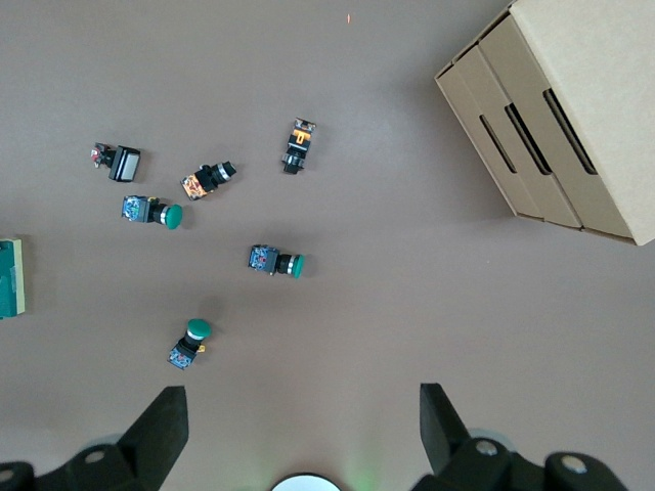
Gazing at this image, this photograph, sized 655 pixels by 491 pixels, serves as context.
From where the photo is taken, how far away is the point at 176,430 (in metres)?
0.139

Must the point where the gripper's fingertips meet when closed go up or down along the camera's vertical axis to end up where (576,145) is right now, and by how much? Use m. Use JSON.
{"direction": "up", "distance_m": 0.151}

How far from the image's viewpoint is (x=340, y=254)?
61.8 cm

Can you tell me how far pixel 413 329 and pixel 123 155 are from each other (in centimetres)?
51.2

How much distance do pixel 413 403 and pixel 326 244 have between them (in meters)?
0.310

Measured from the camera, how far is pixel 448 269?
622 mm

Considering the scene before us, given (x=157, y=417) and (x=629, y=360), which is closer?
(x=157, y=417)

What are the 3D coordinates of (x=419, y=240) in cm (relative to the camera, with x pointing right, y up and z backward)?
(13.8, 1.0, -61.4)

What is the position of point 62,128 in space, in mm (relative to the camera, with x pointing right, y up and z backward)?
(-397, 177, -583)

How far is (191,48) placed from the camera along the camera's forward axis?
0.562m

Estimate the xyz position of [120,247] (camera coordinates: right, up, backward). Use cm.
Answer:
(-32.8, 0.0, -61.6)

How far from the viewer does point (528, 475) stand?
0.329 ft

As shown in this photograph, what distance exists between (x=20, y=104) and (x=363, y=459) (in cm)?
78.3

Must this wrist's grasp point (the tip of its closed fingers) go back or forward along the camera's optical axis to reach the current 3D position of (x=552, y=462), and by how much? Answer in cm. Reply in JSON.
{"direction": "back", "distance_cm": 6.7}

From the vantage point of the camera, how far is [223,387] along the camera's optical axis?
26.08 inches

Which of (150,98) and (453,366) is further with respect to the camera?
(453,366)

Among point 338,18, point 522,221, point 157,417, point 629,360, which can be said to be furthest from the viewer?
point 629,360

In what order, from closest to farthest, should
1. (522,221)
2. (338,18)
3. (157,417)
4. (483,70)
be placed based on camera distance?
(157,417) → (483,70) → (338,18) → (522,221)

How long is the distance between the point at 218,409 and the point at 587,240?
0.660 meters

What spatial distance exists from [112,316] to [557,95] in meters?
0.672

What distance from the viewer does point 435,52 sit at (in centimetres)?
56.2

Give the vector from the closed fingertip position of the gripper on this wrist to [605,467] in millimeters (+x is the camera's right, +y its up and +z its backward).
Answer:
(78, 6, 68)

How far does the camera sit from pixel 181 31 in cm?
55.7

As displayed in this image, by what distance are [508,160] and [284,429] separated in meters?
0.552

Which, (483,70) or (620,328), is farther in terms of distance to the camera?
(620,328)

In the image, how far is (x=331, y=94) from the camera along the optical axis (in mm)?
574

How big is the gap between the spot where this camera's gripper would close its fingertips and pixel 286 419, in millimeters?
566
